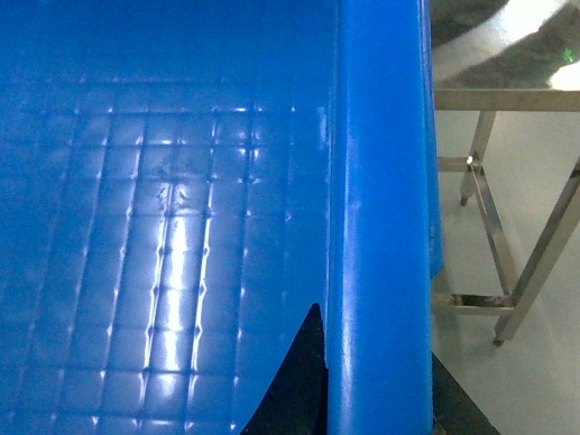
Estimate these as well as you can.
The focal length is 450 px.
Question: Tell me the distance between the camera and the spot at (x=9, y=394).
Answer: About 22.7 cm from the camera.

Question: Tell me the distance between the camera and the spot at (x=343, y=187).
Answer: About 7.5 cm from the camera.

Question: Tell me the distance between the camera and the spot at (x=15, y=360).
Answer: About 23.2 cm from the camera.

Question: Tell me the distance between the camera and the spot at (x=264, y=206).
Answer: About 24.3 cm from the camera.

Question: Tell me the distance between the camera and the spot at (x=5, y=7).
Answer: About 30.2 cm from the camera.

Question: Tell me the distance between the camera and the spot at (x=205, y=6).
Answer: About 28.7 cm from the camera.

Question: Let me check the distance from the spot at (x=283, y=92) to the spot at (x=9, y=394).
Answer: Roughly 21.1 cm in a straight line.

